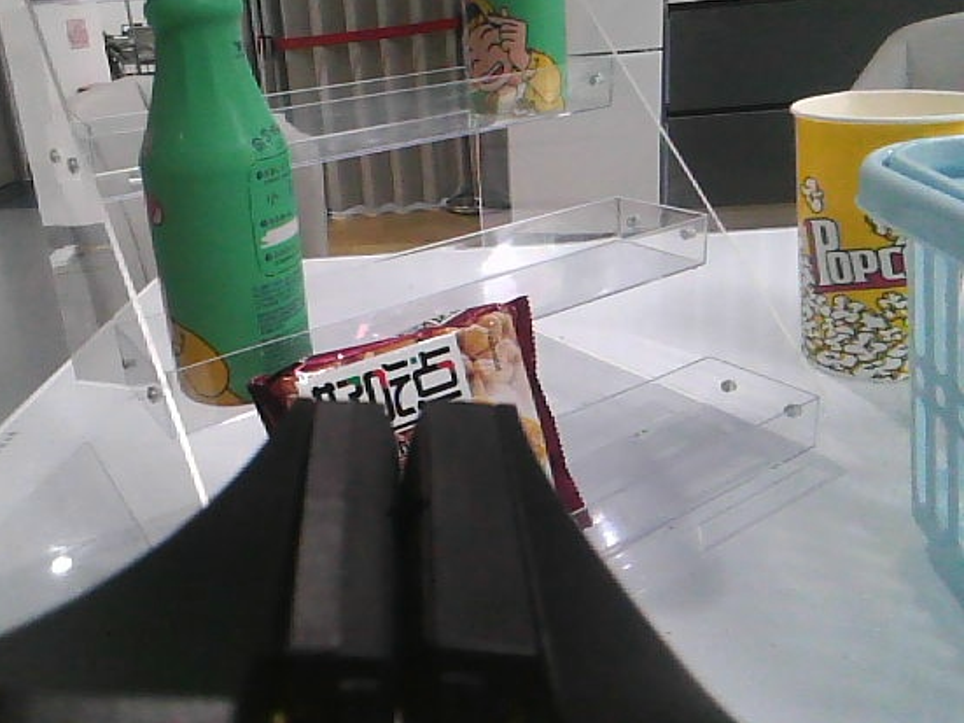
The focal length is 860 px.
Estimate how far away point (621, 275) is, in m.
0.501
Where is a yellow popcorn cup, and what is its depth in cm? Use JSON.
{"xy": [859, 237], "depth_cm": 54.5}
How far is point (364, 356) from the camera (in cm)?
37.1
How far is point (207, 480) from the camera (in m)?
0.533
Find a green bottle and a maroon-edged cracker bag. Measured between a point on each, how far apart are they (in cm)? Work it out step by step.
Green bottle: pixel (214, 202), depth: about 36.4 cm
Maroon-edged cracker bag: pixel (440, 386), depth: about 38.6 cm
Difference across the image: about 12.6 cm
Depth difference = 38.6 - 36.4 = 2.2 cm
Straight-line distance = sqrt(difference across the image^2 + depth difference^2) = sqrt(12.6^2 + 2.2^2) = 12.8 cm
